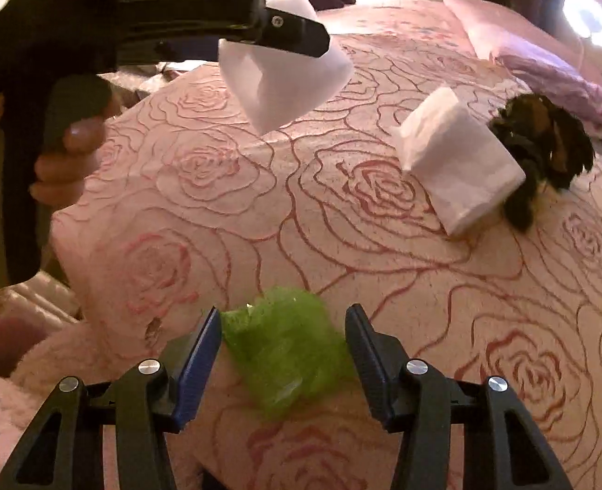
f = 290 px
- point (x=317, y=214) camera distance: 18 cm
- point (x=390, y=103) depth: 24 cm
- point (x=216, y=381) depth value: 13 cm
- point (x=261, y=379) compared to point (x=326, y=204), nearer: Point (x=261, y=379)
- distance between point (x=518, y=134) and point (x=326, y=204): 14 cm
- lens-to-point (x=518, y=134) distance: 14 cm
